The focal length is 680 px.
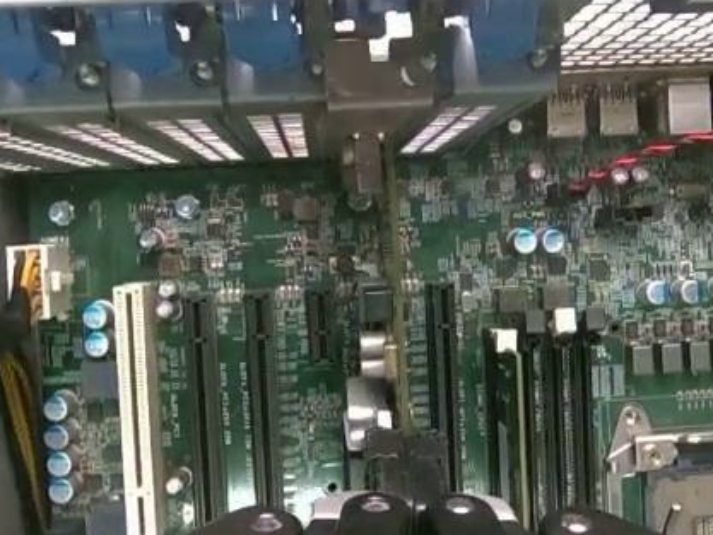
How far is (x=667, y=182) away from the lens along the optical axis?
23.5 centimetres

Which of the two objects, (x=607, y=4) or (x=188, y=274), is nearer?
(x=607, y=4)

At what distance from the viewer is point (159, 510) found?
0.736 ft

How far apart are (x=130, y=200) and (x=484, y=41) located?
0.151m

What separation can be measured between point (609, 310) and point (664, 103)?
7.3 centimetres

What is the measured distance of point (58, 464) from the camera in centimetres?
22.3

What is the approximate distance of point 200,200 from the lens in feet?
0.750

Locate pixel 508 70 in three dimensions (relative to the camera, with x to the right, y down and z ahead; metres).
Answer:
(0.028, -0.036, 0.122)

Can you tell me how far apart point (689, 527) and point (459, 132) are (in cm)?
17.0

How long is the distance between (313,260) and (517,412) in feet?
0.287

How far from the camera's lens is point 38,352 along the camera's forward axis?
227mm

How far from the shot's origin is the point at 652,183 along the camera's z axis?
0.769 feet

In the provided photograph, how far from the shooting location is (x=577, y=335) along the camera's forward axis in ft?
0.742

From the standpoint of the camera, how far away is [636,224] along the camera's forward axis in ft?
0.772

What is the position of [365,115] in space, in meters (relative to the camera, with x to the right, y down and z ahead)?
(0.002, -0.030, 0.133)

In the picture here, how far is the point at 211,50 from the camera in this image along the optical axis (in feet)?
0.388

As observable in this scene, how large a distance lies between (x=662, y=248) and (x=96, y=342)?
19.7 centimetres

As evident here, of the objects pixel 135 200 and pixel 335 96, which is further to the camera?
pixel 135 200

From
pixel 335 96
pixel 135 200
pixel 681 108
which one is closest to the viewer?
pixel 335 96

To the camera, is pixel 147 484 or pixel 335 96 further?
pixel 147 484

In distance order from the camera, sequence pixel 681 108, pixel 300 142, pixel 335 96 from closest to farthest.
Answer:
pixel 335 96 < pixel 300 142 < pixel 681 108

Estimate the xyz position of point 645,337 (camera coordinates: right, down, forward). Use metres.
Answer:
(0.102, 0.025, 0.238)

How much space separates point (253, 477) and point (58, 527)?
0.066 meters
